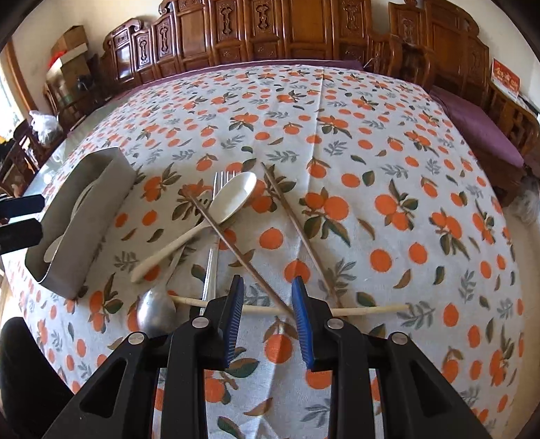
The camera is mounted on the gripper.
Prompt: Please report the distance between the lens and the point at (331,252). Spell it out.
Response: Seventeen centimetres

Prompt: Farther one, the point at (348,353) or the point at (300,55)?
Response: The point at (300,55)

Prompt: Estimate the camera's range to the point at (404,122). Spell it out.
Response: Twenty-eight centimetres

